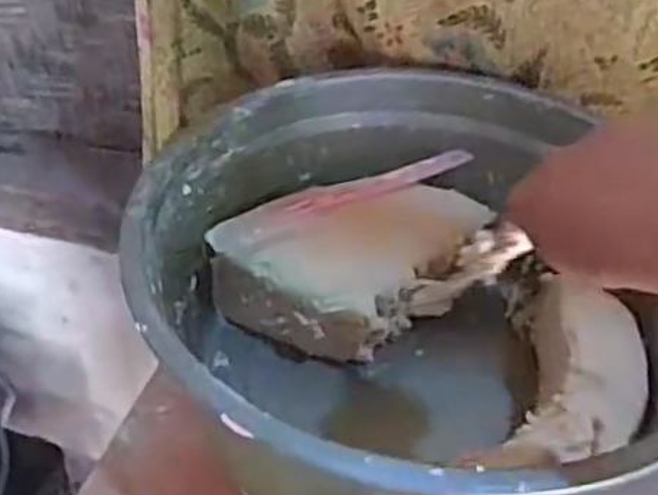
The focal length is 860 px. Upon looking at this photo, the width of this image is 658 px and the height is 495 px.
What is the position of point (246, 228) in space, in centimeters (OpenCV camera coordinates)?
(-6.7, -1.4, 68.9)

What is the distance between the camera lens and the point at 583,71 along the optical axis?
0.76 meters

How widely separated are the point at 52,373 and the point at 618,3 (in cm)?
95.9

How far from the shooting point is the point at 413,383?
0.71 m

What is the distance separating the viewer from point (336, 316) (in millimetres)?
680

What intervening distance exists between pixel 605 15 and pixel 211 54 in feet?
1.25

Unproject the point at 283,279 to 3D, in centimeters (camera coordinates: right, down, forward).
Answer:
(-3.7, 2.6, 68.9)

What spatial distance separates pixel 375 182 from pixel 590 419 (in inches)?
10.15

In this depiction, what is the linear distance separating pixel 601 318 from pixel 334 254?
0.662 ft

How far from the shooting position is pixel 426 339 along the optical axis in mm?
763

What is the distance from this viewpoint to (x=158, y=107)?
89.1 cm

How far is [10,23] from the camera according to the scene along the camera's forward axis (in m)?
1.06

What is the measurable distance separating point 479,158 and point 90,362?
28.01 inches

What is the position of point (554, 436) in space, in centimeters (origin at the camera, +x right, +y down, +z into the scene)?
(14.5, 12.4, 57.6)

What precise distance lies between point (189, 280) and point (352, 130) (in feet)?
0.66

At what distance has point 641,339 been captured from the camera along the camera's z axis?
0.67 m

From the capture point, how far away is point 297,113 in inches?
29.13

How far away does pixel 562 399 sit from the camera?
61.4 centimetres
